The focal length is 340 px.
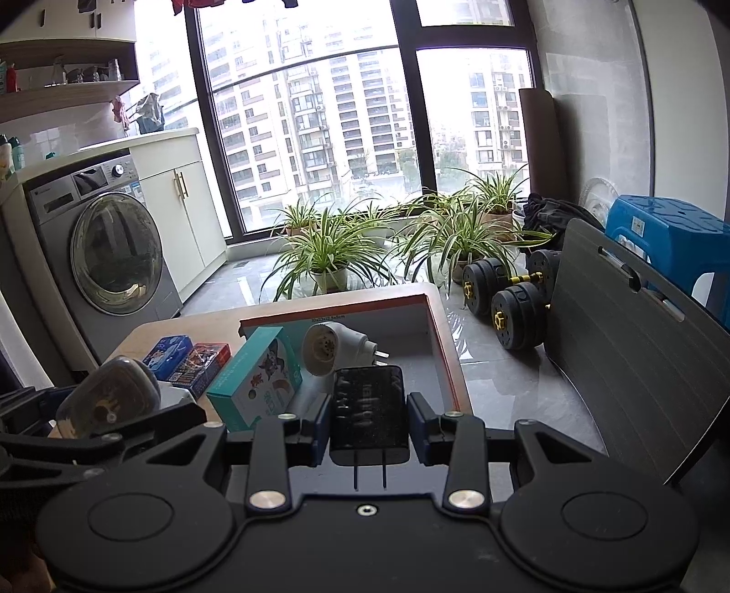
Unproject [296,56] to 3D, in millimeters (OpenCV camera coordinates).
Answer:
(-385, -1445, 1425)

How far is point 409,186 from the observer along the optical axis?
70.51 inches

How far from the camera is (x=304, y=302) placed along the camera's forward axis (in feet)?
1.688

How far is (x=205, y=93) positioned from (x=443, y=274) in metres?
1.722

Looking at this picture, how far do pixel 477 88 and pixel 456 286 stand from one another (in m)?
1.153

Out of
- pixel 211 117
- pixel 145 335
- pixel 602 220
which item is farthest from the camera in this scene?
pixel 211 117

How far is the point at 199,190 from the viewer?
165.6 centimetres

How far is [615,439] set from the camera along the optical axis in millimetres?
513

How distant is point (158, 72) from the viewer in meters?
1.407

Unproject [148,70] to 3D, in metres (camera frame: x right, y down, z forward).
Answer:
(-1.390, -1.595, 1.381)

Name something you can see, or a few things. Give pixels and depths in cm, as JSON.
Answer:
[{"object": "black charger", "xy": [370, 415], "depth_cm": 12.7}, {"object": "teal carton", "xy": [258, 381], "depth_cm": 27.7}, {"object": "box", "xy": [438, 338], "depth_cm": 30.8}]

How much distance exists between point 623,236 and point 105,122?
2.436m

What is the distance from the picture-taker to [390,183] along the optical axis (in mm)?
1792

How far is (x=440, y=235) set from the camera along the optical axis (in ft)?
3.622

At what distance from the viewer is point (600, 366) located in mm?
588

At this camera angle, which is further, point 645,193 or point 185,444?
point 645,193

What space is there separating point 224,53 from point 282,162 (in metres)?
0.827

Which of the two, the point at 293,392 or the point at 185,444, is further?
the point at 293,392
